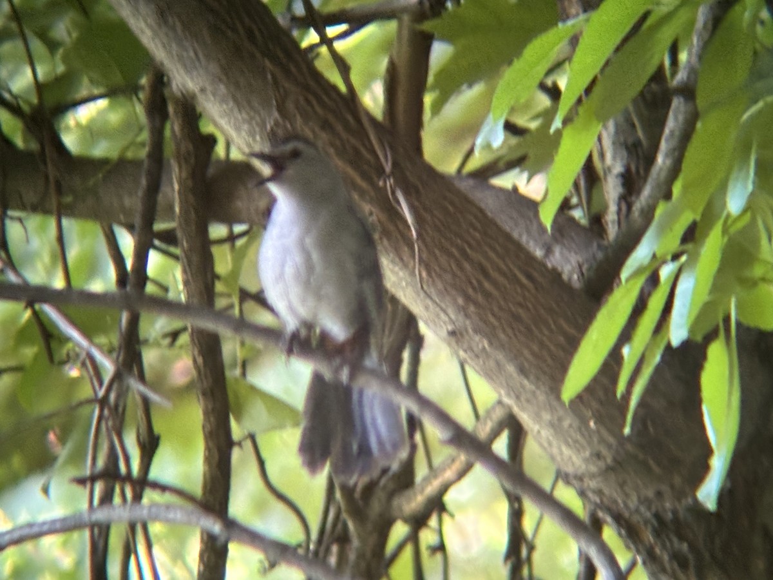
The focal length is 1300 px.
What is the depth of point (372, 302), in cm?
73.9
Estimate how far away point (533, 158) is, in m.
0.636
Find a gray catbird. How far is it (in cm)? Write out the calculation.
Pixel: (332, 305)
Edges: (294, 138), (362, 477)
Span in the image = sqrt((362 - 294)**2 + (477 - 138)**2) = 346 px
Actual span ~ 19.5 cm
Depth = focal length * actual span / span in the image = 1300 * 19.5 / 346 = 73.3 cm
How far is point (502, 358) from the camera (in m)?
0.566
